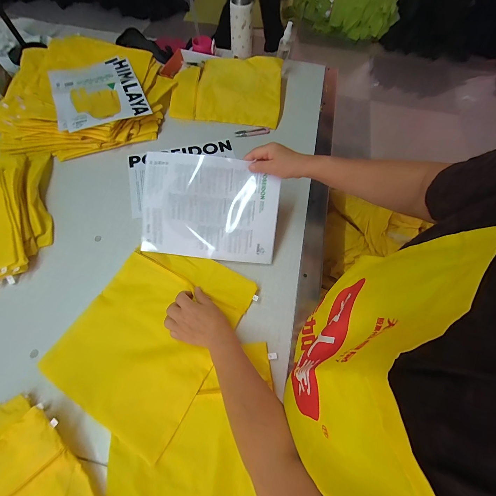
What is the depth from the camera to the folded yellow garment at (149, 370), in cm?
44.7
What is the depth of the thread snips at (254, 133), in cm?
68.7
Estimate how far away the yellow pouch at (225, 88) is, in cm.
72.7
